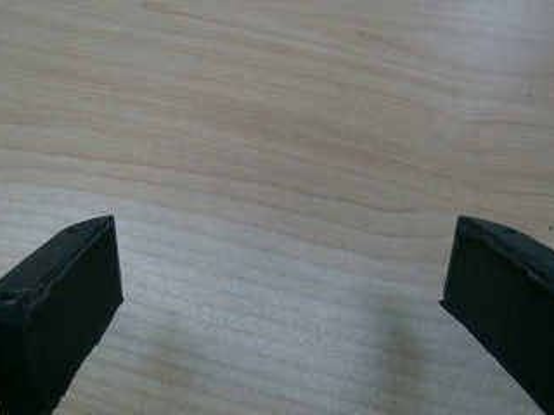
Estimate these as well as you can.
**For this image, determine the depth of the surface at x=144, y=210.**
13.3 cm

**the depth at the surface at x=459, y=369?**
11.1 cm

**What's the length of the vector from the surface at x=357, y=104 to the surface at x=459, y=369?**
10.4 cm

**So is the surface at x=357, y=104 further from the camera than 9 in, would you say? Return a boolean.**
false

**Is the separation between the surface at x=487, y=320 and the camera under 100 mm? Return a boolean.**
true

